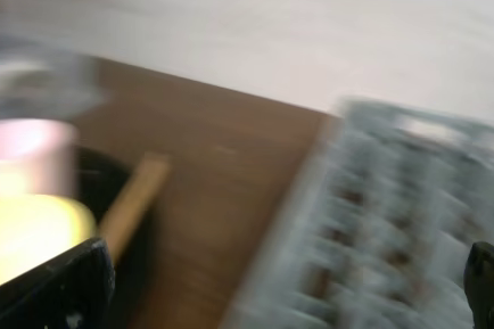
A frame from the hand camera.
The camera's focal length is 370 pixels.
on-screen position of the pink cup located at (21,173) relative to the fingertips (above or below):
Above.
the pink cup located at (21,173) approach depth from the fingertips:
187mm.
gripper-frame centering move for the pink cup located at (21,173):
Left: 223mm, down: 94mm.
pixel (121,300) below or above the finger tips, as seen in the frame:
Below.
